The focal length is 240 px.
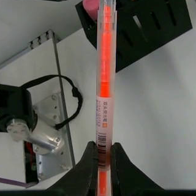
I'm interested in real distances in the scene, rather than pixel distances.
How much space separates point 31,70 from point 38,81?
0.095 meters

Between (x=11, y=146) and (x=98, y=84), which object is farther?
(x=11, y=146)

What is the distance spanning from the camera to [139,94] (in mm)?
495

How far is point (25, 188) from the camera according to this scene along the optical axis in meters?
0.526

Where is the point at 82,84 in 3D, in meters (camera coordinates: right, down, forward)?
(-0.037, -0.032, 0.584)

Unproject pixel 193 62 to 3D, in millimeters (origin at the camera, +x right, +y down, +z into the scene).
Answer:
(187, -69, 465)

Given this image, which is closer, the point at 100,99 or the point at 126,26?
the point at 100,99

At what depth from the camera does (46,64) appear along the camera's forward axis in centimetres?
67.5

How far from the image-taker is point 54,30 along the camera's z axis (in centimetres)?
77.5

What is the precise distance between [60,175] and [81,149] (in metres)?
0.069

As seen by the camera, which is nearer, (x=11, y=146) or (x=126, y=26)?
(x=126, y=26)

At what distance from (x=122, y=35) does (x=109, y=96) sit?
359 millimetres

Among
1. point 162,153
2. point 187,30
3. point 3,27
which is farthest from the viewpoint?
point 3,27

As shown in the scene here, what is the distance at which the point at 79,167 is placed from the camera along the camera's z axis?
10.0 centimetres

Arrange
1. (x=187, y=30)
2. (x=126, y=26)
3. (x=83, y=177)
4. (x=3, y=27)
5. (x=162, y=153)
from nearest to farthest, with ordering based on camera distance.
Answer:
1. (x=83, y=177)
2. (x=162, y=153)
3. (x=126, y=26)
4. (x=187, y=30)
5. (x=3, y=27)

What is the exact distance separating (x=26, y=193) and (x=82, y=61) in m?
0.594

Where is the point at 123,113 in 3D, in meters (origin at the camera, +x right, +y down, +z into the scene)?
(0.054, 0.032, 0.492)

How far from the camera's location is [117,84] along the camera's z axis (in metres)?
0.534

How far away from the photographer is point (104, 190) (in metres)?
0.137

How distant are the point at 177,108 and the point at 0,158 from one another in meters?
0.448

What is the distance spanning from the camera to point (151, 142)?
43.5cm

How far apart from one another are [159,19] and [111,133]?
37.8cm

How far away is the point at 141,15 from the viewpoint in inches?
17.31
